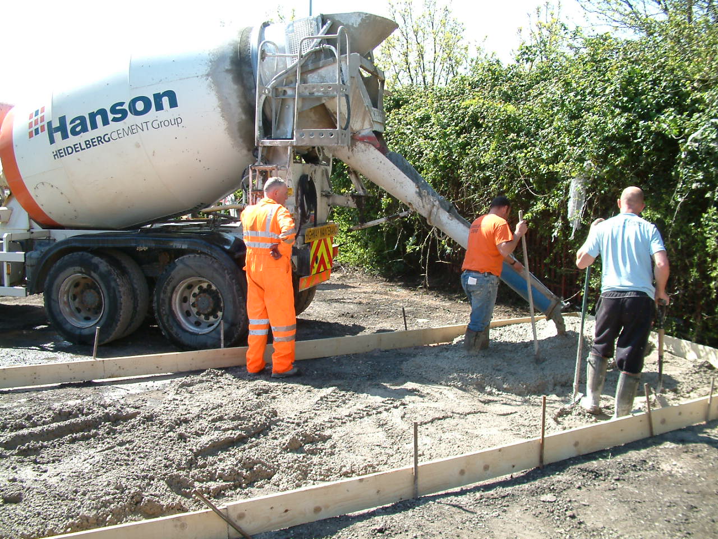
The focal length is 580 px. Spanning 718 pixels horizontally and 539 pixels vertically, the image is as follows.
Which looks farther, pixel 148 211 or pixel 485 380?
pixel 148 211

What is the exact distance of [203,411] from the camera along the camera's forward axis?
14.2ft

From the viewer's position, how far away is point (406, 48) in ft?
64.6

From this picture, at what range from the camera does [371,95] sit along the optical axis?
6.30 metres

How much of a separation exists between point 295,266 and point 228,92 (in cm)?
187

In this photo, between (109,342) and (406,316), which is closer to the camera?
(109,342)

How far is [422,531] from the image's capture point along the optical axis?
9.85 ft

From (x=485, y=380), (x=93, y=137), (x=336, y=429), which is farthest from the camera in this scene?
(x=93, y=137)

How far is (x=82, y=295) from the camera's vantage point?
6703mm

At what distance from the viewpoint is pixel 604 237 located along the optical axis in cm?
431

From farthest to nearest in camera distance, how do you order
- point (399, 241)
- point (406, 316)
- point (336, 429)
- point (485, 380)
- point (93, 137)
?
point (399, 241)
point (406, 316)
point (93, 137)
point (485, 380)
point (336, 429)

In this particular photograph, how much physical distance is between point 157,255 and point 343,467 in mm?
3859

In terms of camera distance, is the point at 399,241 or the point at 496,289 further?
the point at 399,241

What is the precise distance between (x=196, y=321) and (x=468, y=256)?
298 cm

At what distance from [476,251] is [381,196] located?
193 inches

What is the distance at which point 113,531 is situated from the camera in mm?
2682

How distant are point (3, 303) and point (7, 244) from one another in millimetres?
2920

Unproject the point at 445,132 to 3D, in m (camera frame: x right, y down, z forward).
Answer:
(1.32, -2.09, 8.91)

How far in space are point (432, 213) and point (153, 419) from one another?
3326 millimetres

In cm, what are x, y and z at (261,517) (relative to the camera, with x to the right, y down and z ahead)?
(-50, 126, 296)

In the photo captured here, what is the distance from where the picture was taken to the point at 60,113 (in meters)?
6.22

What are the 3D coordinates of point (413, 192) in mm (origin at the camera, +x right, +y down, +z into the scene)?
(555, -791, 5988)

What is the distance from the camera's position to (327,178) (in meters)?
6.89
